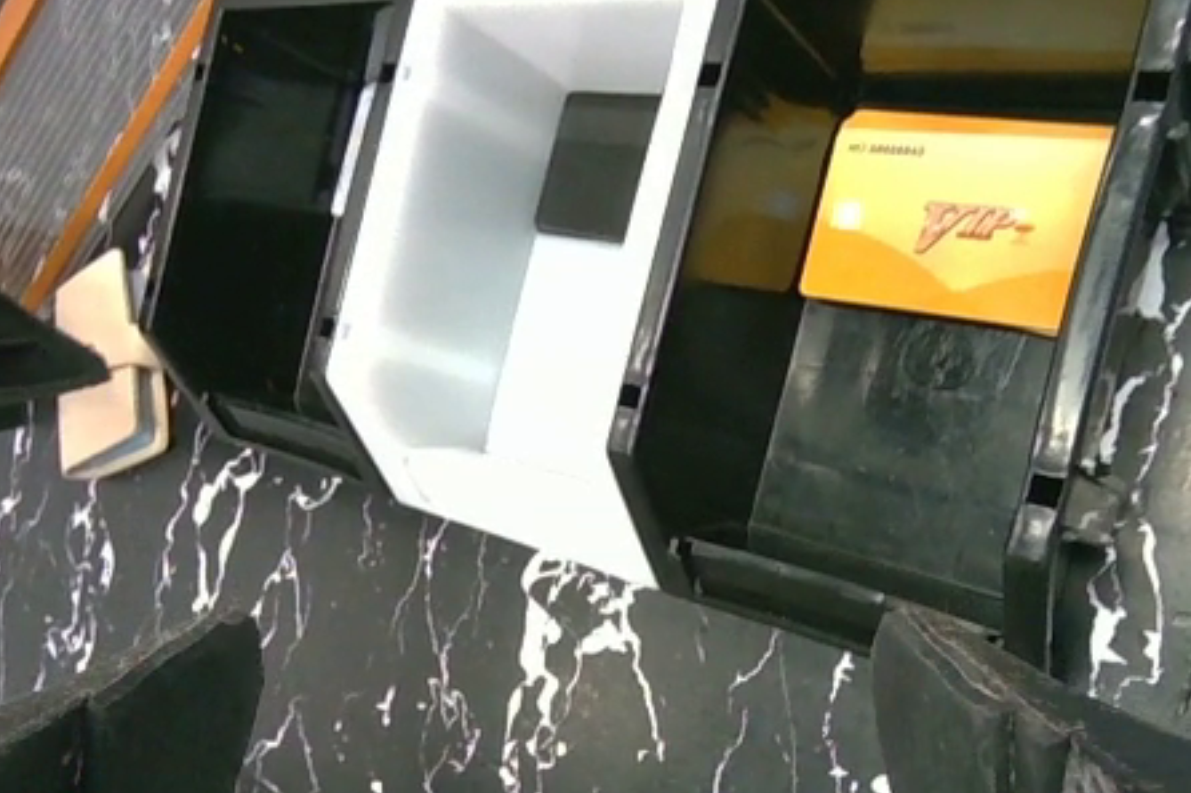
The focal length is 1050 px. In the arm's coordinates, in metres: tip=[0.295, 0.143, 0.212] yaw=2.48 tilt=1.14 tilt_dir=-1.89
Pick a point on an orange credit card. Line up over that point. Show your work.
Orange credit card: pixel (954, 214)
Spot straight below the gripper: (968, 642)
Error right in the picture ≈ 0.007 m
Error up in the picture ≈ 0.125 m
Picture right, in the arm's axes = (cos(yaw), sin(yaw)) = (cos(2.48), sin(2.48)) = (-0.789, 0.614)
Picture up, in the arm's axes = (-sin(yaw), cos(yaw)) = (-0.614, -0.789)
Move = error right × picture right + error up × picture up = 0.007 × (-0.789, 0.614) + 0.125 × (-0.614, -0.789) = (-0.082, -0.094) m
Goal = tip + move = (0.295, 0.143) + (-0.082, -0.094) = (0.213, 0.049) m
Distance to move = √((-0.082)² + (-0.094)²) = 0.125 m
Lined up before moving (within 0.02 m)? 0.125 ≥ 0.02, so no
